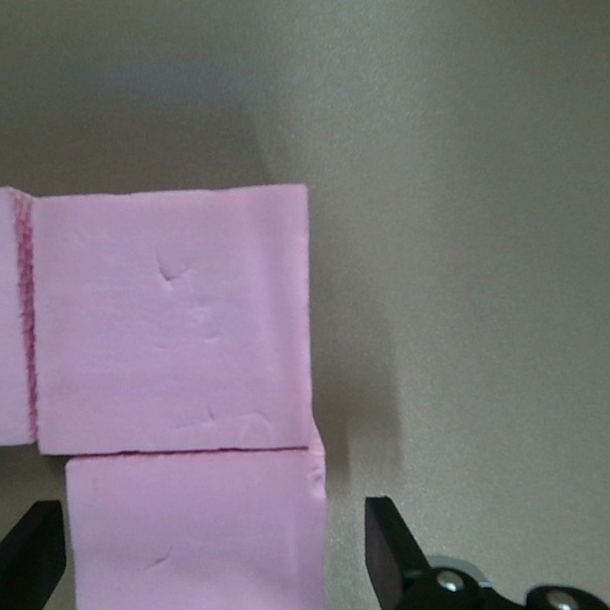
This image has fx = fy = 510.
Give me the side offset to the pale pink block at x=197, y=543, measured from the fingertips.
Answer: Left by 1 millimeter.
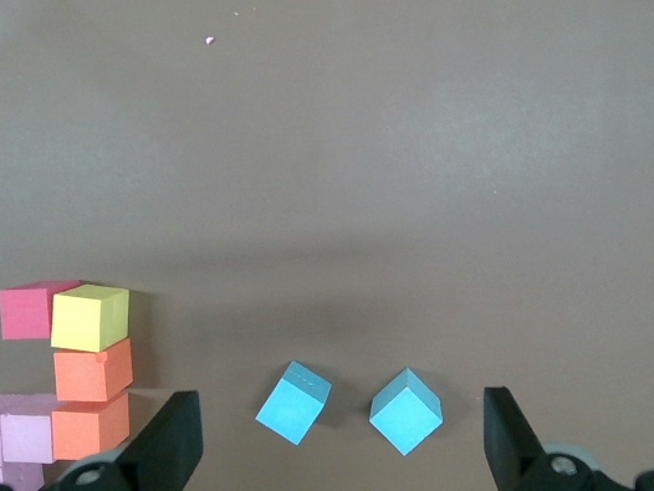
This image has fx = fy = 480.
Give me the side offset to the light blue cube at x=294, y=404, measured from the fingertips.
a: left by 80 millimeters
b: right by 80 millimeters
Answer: a
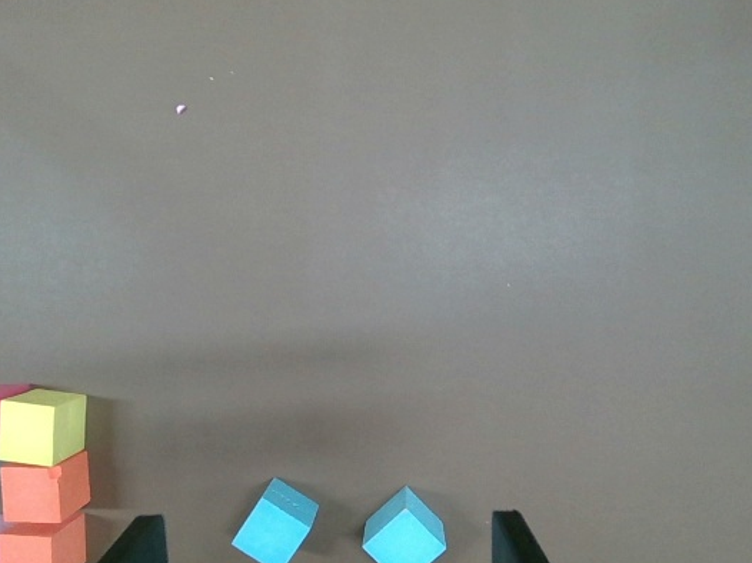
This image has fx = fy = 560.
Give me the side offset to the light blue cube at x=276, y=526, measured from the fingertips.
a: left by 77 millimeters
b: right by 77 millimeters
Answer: a
